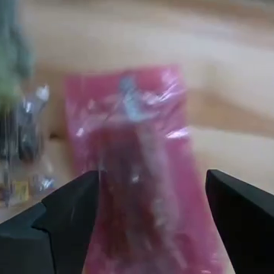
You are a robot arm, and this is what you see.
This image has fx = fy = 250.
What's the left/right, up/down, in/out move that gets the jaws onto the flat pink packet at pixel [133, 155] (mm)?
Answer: 10 left, 5 up and 17 forward
